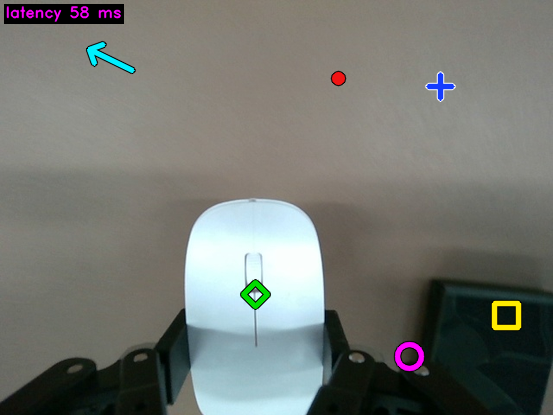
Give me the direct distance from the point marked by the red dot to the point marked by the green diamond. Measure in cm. 12.2
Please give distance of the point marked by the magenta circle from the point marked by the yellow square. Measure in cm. 6.0
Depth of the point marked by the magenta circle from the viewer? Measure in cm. 20.5
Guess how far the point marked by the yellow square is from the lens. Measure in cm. 18.5
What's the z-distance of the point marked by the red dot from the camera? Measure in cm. 18.1
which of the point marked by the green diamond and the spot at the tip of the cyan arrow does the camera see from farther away spot at the tip of the cyan arrow
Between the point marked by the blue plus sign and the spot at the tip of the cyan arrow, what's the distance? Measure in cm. 19.1
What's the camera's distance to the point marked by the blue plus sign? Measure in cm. 18.2
